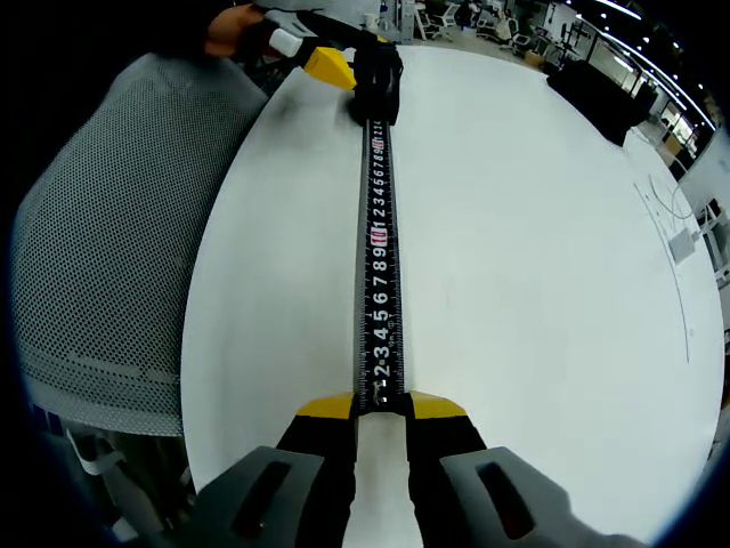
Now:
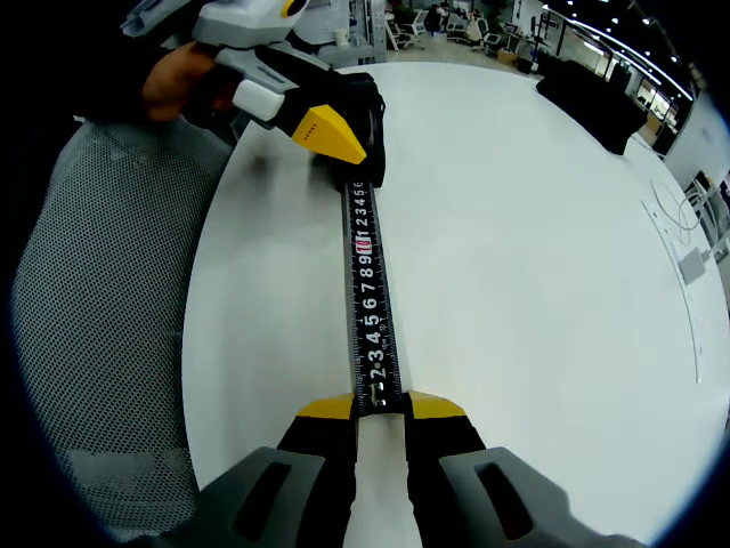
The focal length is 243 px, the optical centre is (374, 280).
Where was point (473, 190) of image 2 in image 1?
[470, 141]
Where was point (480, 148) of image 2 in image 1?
[482, 116]
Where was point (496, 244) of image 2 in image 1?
[484, 177]
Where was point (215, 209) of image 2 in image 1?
[249, 138]
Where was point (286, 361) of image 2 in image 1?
[296, 237]
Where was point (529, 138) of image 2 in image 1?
[529, 118]
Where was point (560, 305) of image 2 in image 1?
[539, 231]
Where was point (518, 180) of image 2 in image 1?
[511, 142]
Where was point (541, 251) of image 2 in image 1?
[523, 190]
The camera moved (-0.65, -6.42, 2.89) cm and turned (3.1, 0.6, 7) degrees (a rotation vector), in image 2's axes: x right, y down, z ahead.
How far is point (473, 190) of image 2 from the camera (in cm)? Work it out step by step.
Match in image 1: (470, 141)
Lens distortion: too large to triangulate
Estimated depth: about 18.2 cm
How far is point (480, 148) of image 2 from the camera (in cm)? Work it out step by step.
Match in image 1: (482, 116)
Lens distortion: too large to triangulate
Estimated depth: about 20.7 cm
